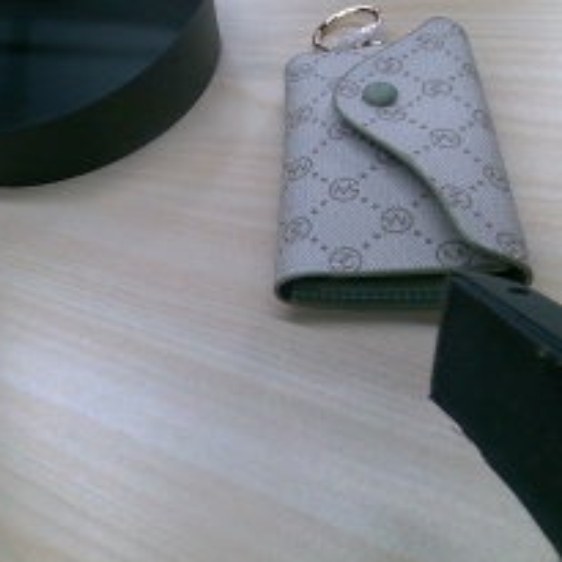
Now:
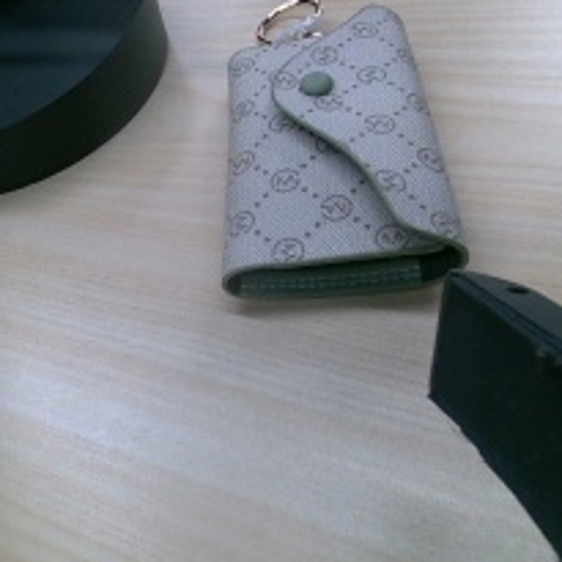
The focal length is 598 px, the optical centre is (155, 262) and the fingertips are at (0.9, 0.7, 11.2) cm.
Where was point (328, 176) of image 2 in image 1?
[388, 187]
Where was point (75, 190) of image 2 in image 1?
[123, 185]
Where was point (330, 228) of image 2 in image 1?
[390, 241]
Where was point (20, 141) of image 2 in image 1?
[72, 132]
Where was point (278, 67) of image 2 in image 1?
[339, 74]
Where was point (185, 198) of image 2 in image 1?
[236, 201]
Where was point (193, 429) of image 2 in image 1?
[238, 433]
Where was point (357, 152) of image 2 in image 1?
[423, 165]
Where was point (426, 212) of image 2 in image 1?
[492, 231]
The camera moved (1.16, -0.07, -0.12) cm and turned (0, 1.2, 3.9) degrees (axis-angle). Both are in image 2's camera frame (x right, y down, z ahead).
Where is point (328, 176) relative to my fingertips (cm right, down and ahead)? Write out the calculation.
Match in image 1: (388, 187)
Lens distortion: small
Corrected for the turn = (388, 187) rotated by (0, -1.2, -3.9) degrees = (368, 172)
Shift in x = 368 - 328 = 40 px
Pixels from centre = 368 - 155 = 213 px
Depth = (focal length * move right - pixels from centre * move ahead) / shift = (598 * 1.16 - 213 * (-0.12)) / 40 = (693.68 - (-25.56)) / 40 = 719.24 / 40 = 18.0 cm
Right of the camera = (x - centre x) * depth / focal length = (328 - 155) * 18.0 / 598 = 5.2 cm
Down from the camera = (y - centre y) * depth / focal length = (176 - 262) * 18.0 / 598 = -2.6 cm
From the fingertips = (right, down, depth) - fingertips = (5.2, -2.6, 18.0) - (0.9, 0.7, 11.2) = (4.3, -3.3, 6.8) cm
Between the fingers? no
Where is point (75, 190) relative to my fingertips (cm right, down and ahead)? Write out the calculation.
Match in image 1: (123, 185)
Lens distortion: small
Corrected for the turn = (123, 185) rotated by (0, -1.2, -3.9) degrees = (105, 188)
Shift in x = 105 - 75 = 30 px
Pixels from centre = 105 - 155 = -50 px
Depth = (focal length * move right - pixels from centre * move ahead) / shift = (598 * 1.16 - (-50) * (-0.12)) / 30 = (693.68 - 6) / 30 = 687.68 / 30 = 22.9 cm
Right of the camera = (x - centre x) * depth / focal length = (75 - 155) * 22.9 / 598 = -3.1 cm
Down from the camera = (y - centre y) * depth / focal length = (190 - 262) * 22.9 / 598 = -2.8 cm
From the fingertips = (right, down, depth) - fingertips = (-3.1, -2.8, 22.9) - (0.9, 0.7, 11.2) = (-4.0, -3.5, 11.7) cm
Between the fingers? no
